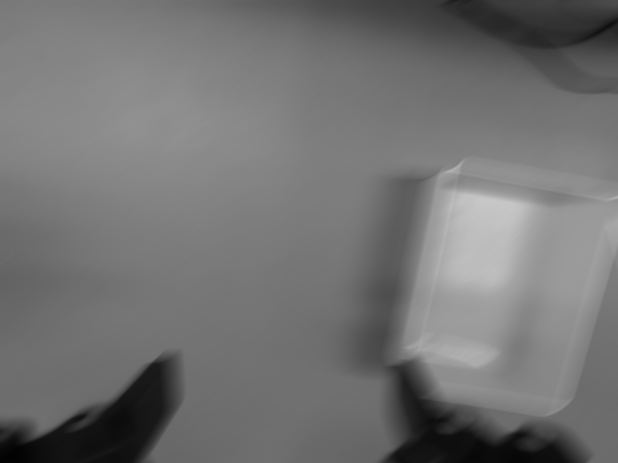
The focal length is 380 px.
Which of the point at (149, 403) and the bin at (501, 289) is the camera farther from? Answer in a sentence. My answer is the bin at (501, 289).
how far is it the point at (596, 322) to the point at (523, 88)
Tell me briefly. Best guess: 410 millimeters.
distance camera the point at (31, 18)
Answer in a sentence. It's about 545 millimeters away.
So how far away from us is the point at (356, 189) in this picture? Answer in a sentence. I'd estimate 589 millimeters.
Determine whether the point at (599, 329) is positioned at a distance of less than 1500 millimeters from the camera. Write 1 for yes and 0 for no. 1
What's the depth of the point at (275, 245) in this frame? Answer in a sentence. Its depth is about 597 millimeters.
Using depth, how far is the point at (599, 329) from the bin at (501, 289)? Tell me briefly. About 188 millimeters.
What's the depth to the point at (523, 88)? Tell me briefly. Approximately 574 millimeters.
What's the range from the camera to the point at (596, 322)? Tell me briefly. Estimated at 626 millimeters.
